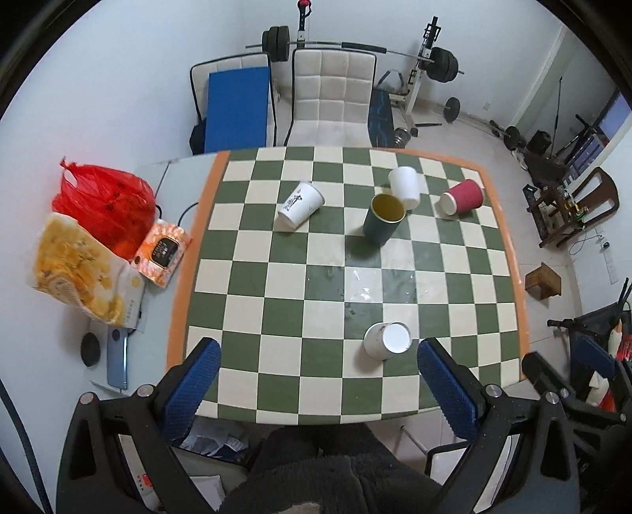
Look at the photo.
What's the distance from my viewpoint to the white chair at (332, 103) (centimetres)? 119.0 cm
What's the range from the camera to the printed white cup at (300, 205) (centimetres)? 53.1 cm
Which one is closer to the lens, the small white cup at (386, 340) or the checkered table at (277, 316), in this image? The small white cup
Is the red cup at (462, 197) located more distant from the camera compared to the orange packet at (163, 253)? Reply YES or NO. YES
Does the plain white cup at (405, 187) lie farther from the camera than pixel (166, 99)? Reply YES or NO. NO
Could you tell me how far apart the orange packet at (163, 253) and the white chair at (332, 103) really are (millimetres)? 1272 mm
